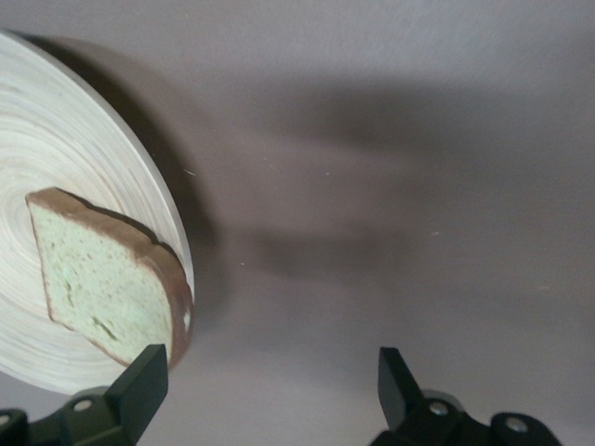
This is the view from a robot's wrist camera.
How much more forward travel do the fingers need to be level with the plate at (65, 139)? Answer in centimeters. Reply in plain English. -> The remaining forward travel before the fingers are even with the plate at (65, 139) is 9.3 centimeters.
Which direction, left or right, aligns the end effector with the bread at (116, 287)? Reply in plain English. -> With the gripper as reference, the bread at (116, 287) sits to the left.
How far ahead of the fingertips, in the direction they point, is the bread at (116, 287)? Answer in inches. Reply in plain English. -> The fingertips would draw even with the bread at (116, 287) after a forward move of 3.4 inches.
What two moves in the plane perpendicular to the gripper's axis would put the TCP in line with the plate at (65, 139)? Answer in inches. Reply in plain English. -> The alignment correction needed for the plate at (65, 139) in the gripper's frame is 5.8 inches to the left and 4.2 inches up.
